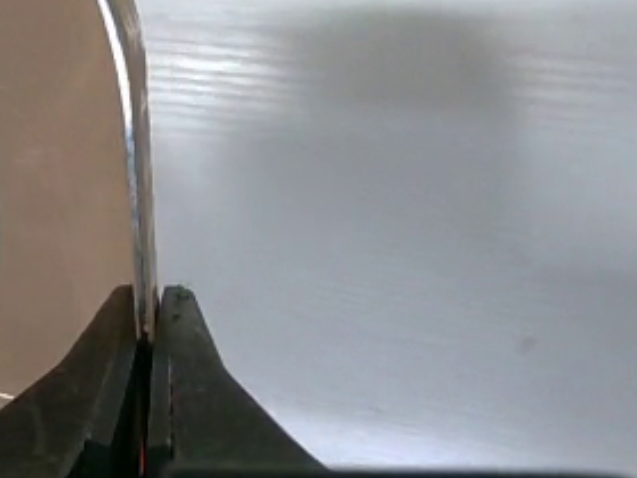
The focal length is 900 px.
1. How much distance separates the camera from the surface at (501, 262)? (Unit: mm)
309 mm
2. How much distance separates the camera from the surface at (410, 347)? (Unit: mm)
322 mm
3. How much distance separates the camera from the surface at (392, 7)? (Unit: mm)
311 mm
